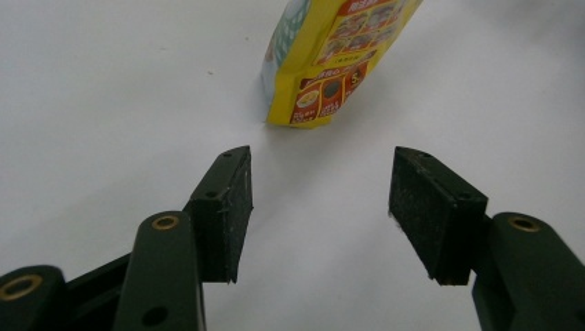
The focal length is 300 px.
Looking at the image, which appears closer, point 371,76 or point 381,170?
point 381,170

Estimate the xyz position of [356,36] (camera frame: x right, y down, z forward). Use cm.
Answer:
(2.8, -5.5, 12.8)

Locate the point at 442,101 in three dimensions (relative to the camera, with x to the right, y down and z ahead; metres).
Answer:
(0.114, -0.048, 0.224)

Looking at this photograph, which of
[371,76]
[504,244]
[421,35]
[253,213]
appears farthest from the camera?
[421,35]

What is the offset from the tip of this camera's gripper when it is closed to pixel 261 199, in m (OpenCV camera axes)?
(-0.027, 0.012, 0.049)

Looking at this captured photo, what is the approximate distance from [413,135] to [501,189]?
71 mm

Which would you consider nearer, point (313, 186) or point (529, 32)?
point (313, 186)

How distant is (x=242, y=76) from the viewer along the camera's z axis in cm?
19.2

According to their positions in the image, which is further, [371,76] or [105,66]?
[371,76]

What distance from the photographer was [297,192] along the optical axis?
0.551 ft

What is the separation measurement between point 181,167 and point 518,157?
0.233 metres

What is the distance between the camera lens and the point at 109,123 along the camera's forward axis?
160mm

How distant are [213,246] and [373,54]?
0.436 feet

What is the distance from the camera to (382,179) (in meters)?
0.184

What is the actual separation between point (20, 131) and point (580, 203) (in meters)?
0.353

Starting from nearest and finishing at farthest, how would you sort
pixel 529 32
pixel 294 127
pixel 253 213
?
pixel 253 213 < pixel 294 127 < pixel 529 32

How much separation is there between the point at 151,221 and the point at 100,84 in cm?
13.5

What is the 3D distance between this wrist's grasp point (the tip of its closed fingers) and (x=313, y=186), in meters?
0.060

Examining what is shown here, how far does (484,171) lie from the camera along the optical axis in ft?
0.676

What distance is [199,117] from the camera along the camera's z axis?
173mm

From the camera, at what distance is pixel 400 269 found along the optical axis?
0.164 m

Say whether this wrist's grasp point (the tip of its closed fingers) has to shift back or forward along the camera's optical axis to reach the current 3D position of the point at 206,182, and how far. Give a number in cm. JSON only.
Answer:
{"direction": "back", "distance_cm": 3.0}

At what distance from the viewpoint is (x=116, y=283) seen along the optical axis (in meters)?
0.066

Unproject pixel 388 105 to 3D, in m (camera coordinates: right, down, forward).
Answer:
(0.069, -0.042, 0.210)

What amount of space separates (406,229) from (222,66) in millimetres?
151

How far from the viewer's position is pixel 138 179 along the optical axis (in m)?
0.151

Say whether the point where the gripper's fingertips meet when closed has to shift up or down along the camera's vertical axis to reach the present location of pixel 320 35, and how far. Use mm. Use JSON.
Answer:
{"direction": "up", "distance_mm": 57}
